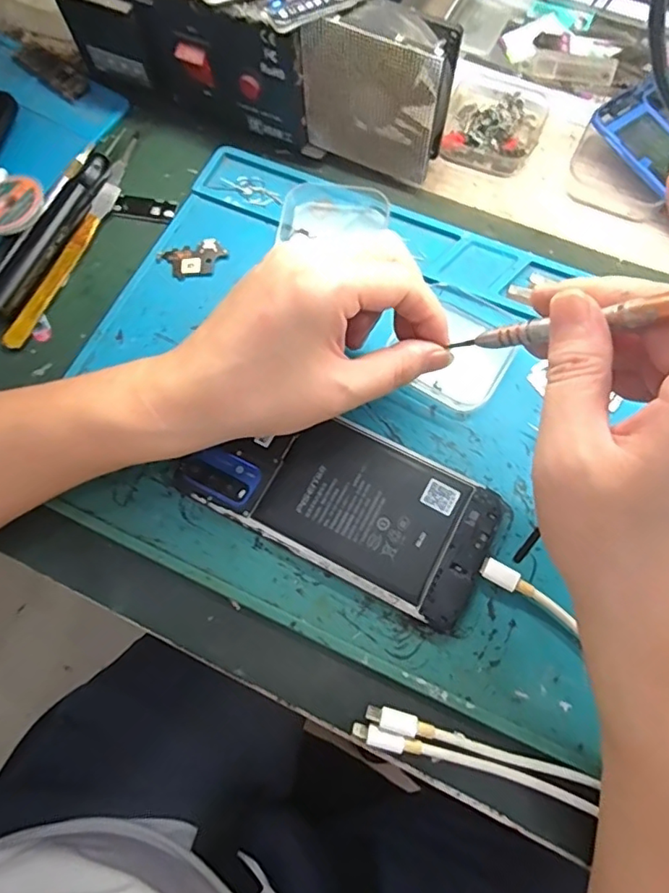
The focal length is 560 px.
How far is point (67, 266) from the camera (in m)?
0.337
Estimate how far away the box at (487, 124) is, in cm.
36.7
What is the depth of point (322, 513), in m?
0.278
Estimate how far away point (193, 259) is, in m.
0.337
